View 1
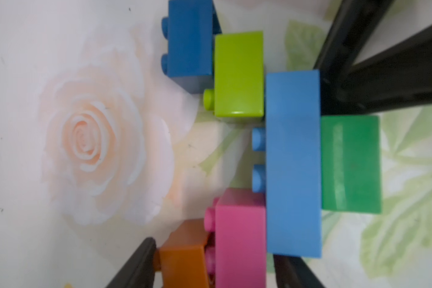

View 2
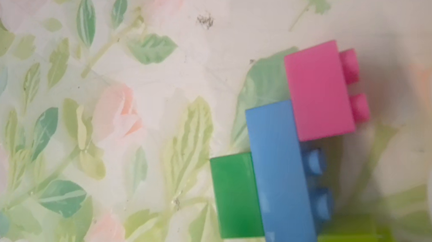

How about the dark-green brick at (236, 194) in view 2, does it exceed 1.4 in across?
No
